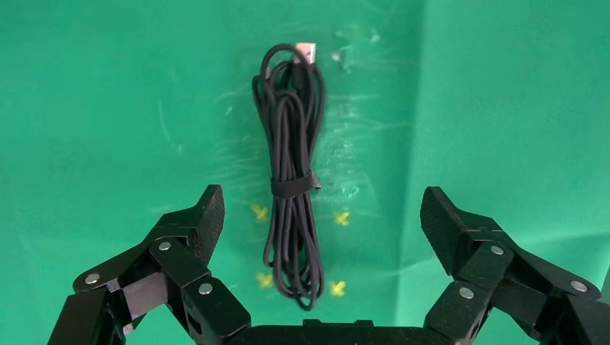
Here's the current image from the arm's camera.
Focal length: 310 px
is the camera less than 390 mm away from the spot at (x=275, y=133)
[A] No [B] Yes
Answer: B
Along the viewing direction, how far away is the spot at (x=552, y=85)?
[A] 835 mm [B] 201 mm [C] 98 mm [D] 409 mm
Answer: B
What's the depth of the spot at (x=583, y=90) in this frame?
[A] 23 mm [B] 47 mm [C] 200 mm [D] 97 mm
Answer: C
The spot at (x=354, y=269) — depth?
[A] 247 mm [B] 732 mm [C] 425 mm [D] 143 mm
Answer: A
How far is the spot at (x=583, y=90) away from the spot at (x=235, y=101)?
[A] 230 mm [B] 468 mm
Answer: A
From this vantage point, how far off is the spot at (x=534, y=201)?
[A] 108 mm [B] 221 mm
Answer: B
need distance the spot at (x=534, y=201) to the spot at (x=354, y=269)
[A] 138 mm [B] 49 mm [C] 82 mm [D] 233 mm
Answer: A
